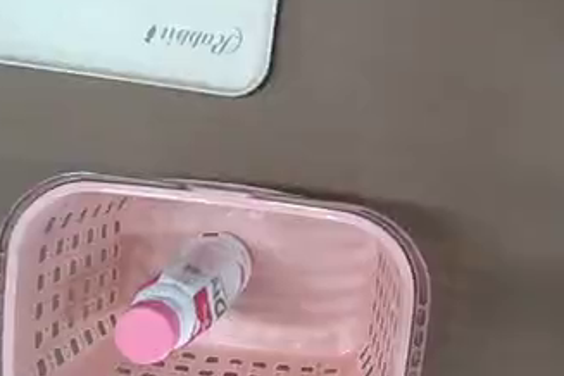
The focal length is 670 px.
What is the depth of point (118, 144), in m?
0.621
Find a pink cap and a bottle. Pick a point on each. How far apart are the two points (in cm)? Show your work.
Pink cap: at (147, 330), depth ≈ 42.6 cm
Bottle: at (197, 287), depth ≈ 47.9 cm
Difference in the image plane ≈ 2.8 cm
Depth difference = 47.9 − 42.6 = 5.3 cm
Total distance = √(difference in the image plane² + depth difference²) = √(2.8² + 5.3²) = 6.0 cm
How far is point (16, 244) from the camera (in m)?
0.454
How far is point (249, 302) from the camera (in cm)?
63.5
